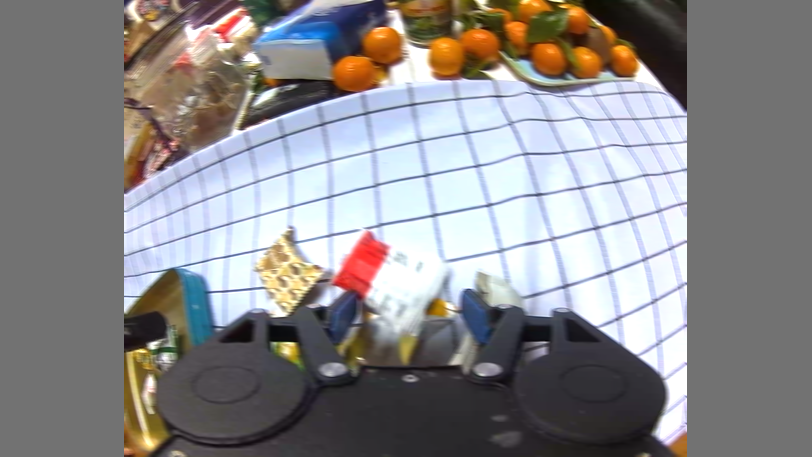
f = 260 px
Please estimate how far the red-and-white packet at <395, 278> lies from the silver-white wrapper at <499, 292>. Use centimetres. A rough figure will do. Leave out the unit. 6
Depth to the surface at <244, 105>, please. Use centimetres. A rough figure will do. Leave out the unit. 27
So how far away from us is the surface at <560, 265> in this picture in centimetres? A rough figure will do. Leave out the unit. 16
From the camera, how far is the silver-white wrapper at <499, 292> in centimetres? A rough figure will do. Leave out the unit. 14
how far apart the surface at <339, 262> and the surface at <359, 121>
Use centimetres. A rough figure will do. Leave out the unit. 12
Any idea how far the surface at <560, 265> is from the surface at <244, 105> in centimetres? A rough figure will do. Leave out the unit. 39
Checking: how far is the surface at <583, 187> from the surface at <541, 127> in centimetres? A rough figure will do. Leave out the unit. 7
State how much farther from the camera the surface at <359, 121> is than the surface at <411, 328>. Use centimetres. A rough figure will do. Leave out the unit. 7
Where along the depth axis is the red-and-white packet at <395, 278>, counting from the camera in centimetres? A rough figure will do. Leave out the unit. 15
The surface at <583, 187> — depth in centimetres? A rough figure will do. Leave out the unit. 18
